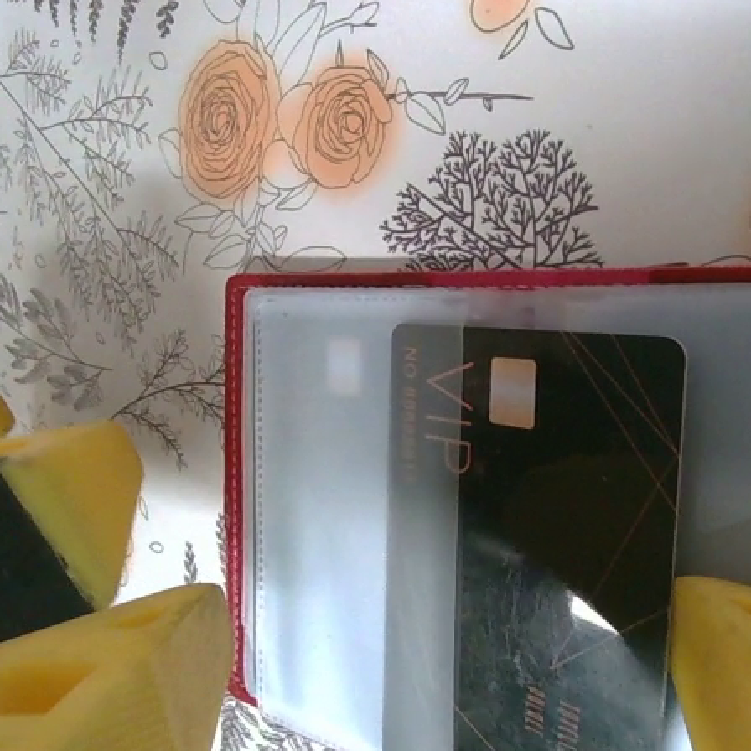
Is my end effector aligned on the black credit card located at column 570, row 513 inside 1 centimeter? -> no
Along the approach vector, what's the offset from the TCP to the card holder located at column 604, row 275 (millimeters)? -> Looks like 32 millimeters.
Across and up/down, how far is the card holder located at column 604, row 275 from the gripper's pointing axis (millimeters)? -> Go 25 millimeters to the right and 40 millimeters up.
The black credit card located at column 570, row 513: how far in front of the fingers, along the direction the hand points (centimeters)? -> Looks like 1 centimeter.
